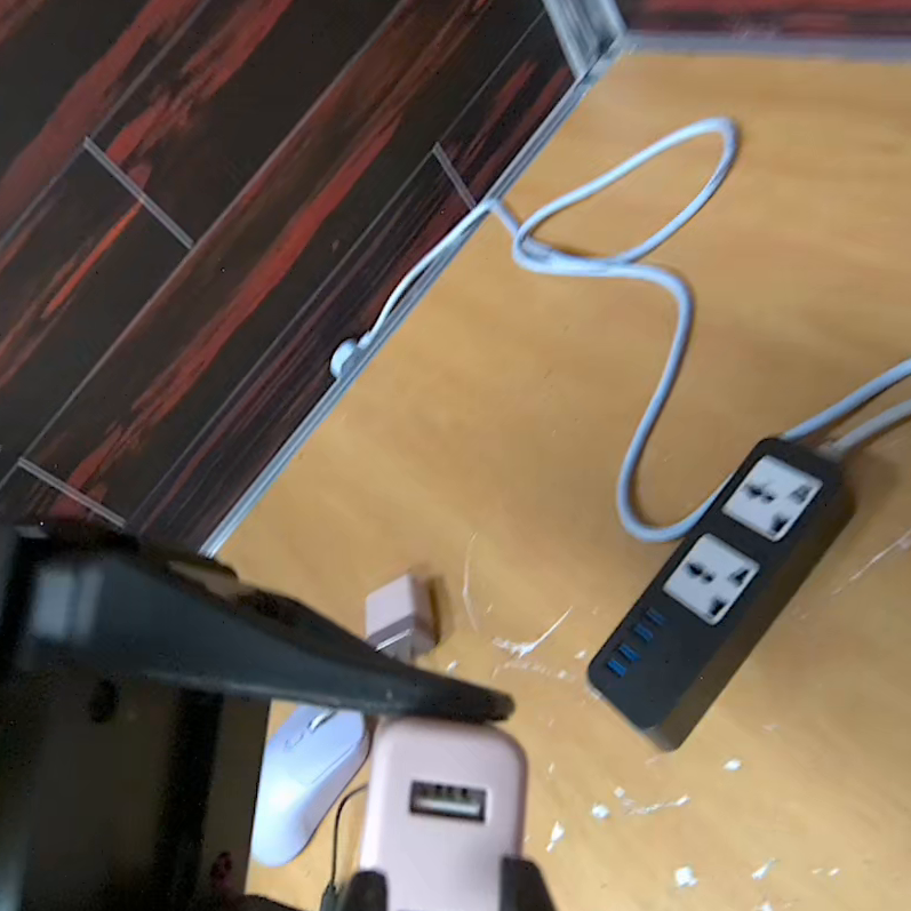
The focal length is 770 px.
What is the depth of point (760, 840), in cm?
34.4
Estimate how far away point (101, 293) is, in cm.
63.7
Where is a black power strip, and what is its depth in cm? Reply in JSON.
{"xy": [661, 670], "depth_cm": 37.7}
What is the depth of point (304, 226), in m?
0.709
